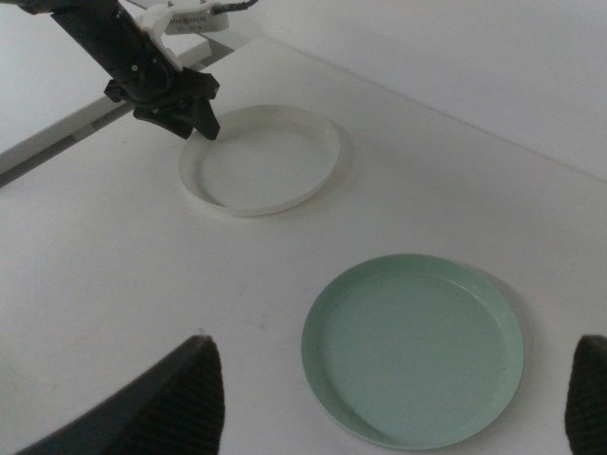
[request] Is the green bowl near (412, 348) still farther away than 44 centimetres along the line the tool tip is pointing? (Y/N)
[reply] N.
[request] gripper to the green bowl near (412, 348): go left or go right? Reply in plain English.
[reply] The answer is right.
